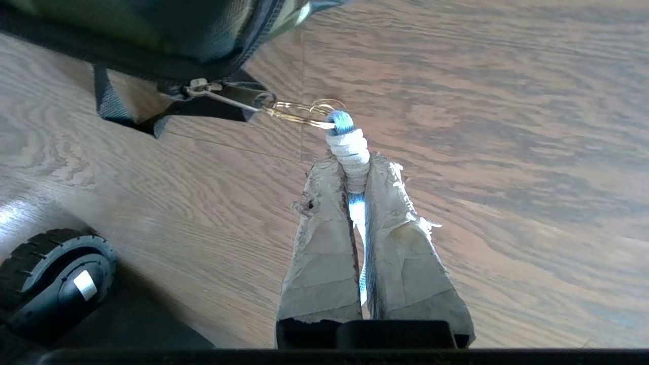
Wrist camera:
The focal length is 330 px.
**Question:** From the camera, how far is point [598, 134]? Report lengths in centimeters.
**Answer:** 24.1 cm

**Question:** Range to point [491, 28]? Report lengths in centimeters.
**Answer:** 22.6 cm

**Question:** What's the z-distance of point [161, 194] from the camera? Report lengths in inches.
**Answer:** 17.1 in

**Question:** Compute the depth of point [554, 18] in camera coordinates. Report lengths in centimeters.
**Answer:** 21.3 cm

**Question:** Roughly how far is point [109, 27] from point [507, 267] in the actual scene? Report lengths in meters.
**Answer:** 0.363 m

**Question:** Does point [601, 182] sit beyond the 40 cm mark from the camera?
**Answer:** nope

